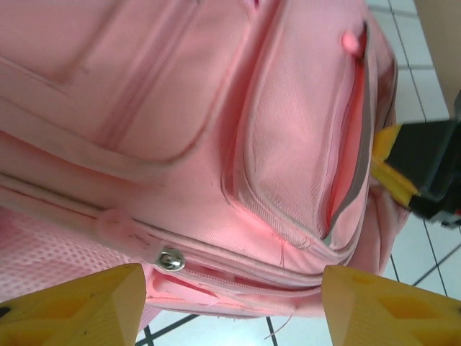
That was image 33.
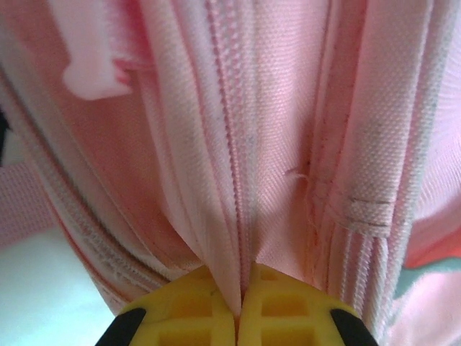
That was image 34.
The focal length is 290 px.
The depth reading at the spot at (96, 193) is 0.087 m.
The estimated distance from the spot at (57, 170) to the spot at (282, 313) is 0.074 m.
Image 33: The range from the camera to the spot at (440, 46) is 0.547 m.
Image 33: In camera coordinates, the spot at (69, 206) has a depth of 0.110 m.
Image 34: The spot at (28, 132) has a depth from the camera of 0.078 m.
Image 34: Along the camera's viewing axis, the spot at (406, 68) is 0.062 m out.
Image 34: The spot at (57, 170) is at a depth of 0.083 m.
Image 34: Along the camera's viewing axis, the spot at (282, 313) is 0.069 m out.
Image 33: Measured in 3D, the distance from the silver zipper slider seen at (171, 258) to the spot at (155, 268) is 0.012 m.
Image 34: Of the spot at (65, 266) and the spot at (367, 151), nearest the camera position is the spot at (367, 151).
